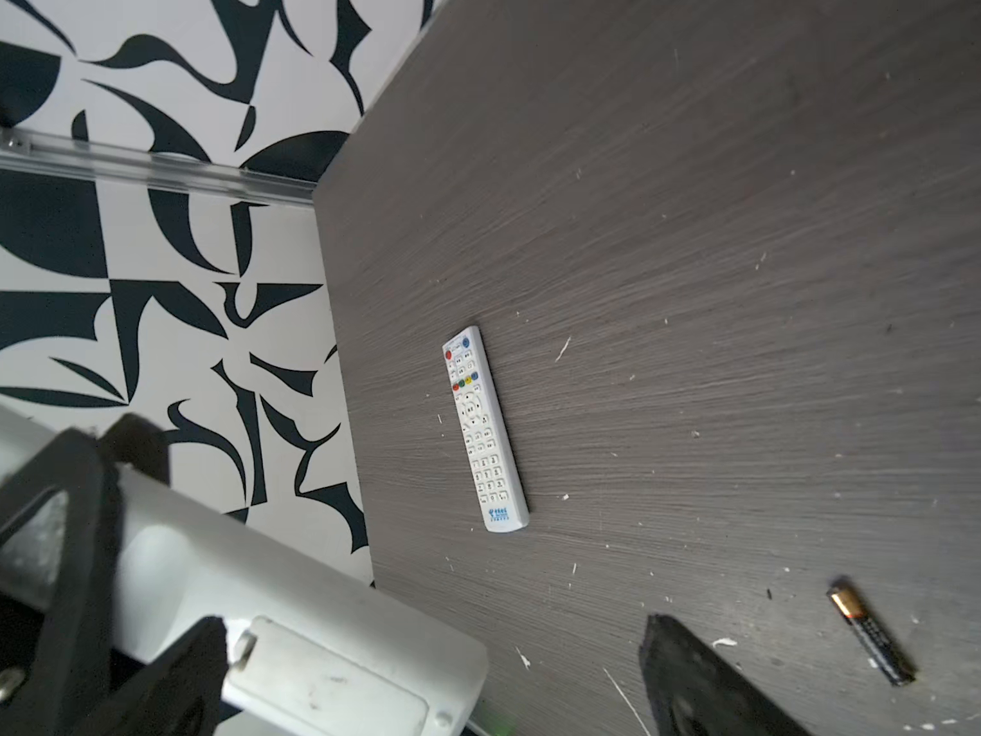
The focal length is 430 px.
> If a detector's box slid from the slim white remote onto the battery seen at (892,663) by mistake, did it slide right or left?
(A) left
(B) right
(B)
> Imagine a barrier running down the right edge of the frame. Which would be nearer to it sideways, the slim white remote or the battery seen at (892,663)?
(A) the battery
(B) the slim white remote
(A)
> Which of the battery seen at (892,663) or the slim white remote would a ball rolled straight from the camera at constant speed hit first, if aimed at each in turn?
(A) the slim white remote
(B) the battery
(B)
> If fog creeps into the image from the bottom edge, which of the battery seen at (892,663) or the slim white remote is swallowed first?
(A) the battery
(B) the slim white remote
(A)
> Adding atmospheric haze in post, where far objects fade toward gray, which of the battery seen at (892,663) or the slim white remote would keep more of its original color?
(A) the slim white remote
(B) the battery
(B)
> Sweeping your gaze up the frame from its lower edge, which would you notice first, the slim white remote or the battery seen at (892,663)?
(A) the battery
(B) the slim white remote
(A)
